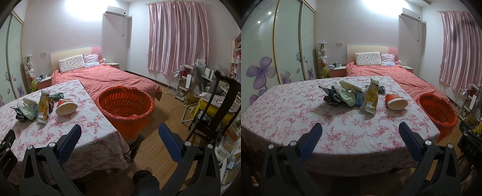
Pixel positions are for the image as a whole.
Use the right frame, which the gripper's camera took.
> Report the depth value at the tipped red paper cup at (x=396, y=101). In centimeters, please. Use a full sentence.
From the lens, the tipped red paper cup at (x=396, y=101) is about 32.3 cm away.
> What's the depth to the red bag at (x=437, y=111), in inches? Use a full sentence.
The camera is separated from the red bag at (x=437, y=111) by 17.5 in.
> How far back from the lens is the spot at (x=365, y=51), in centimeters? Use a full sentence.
The z-distance from the camera to the spot at (x=365, y=51) is 221.1 cm.
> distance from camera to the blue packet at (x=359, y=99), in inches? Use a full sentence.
The range from the camera to the blue packet at (x=359, y=99) is 14.0 in.
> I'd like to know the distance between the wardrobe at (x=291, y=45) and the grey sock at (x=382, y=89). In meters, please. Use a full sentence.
From the wardrobe at (x=291, y=45) to the grey sock at (x=382, y=89) it is 1.530 m.
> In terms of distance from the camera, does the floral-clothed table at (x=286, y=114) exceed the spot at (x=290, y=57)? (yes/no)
No
